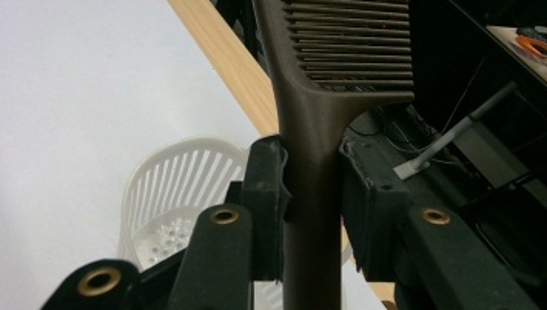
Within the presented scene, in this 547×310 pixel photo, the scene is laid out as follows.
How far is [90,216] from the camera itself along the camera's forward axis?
0.249m

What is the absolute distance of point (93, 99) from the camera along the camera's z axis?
0.312m

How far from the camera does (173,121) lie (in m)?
0.337

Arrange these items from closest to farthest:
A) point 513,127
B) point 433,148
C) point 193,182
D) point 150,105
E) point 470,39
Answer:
point 193,182
point 150,105
point 470,39
point 513,127
point 433,148

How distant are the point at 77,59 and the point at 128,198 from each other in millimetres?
229

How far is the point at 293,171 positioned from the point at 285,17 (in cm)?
4.0

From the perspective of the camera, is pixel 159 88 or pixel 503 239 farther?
pixel 503 239

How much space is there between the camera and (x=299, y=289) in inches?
3.55

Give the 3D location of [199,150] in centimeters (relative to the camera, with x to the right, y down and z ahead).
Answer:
(-4.8, -0.3, 21.9)

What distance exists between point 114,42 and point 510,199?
112.1cm

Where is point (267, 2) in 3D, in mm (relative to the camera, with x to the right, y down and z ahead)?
(-2, -39, 85)

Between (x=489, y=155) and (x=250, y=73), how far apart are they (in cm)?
126.3

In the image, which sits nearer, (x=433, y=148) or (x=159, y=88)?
(x=159, y=88)

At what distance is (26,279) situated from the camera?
212 millimetres

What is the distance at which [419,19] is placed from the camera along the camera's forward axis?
1334mm

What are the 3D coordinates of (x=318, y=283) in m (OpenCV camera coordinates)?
(0.012, 0.034, 0.089)

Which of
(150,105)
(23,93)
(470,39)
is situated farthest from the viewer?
(470,39)

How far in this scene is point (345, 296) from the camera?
298 millimetres

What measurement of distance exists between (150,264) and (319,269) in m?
0.190

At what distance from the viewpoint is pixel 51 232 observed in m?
0.233

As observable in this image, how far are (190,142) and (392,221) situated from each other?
16.3cm

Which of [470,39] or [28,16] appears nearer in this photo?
[28,16]

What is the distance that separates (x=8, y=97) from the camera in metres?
0.278
